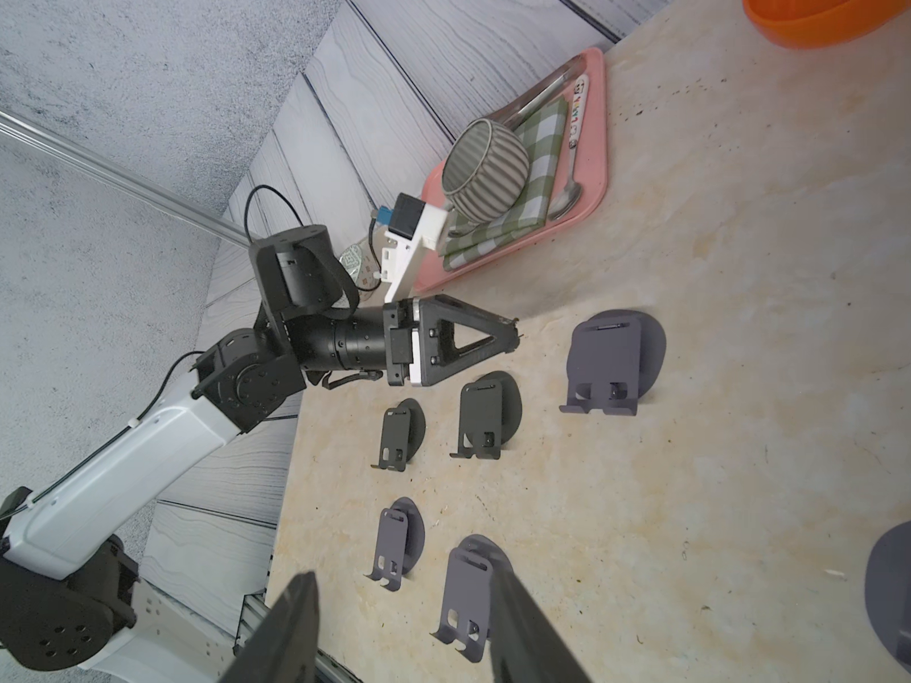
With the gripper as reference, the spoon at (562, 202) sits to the right.
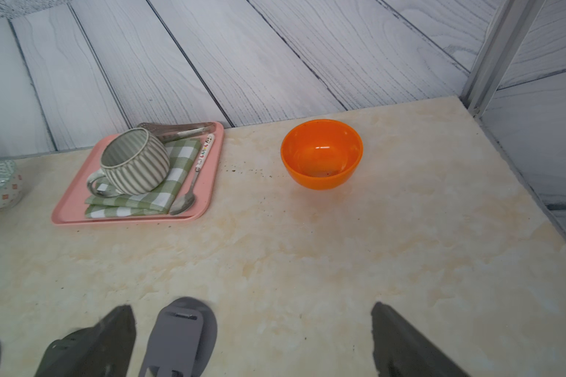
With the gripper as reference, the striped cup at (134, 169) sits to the left.
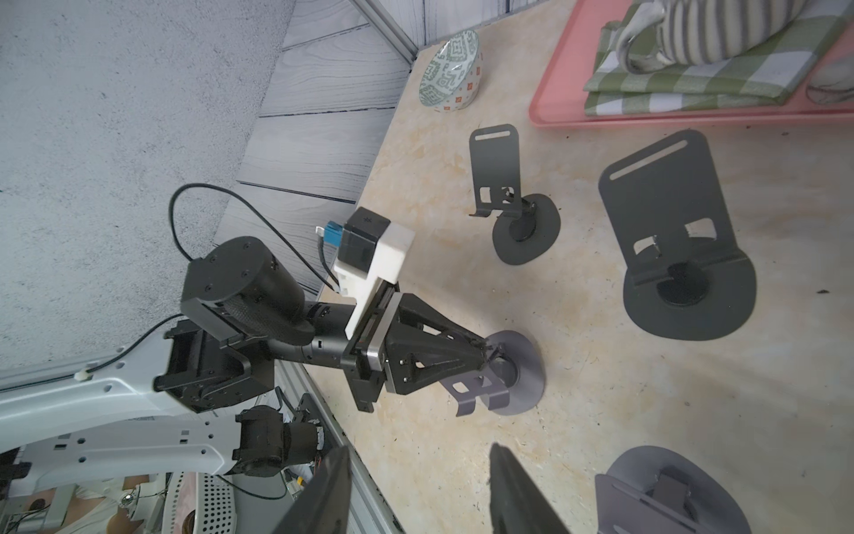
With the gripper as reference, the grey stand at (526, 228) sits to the right.
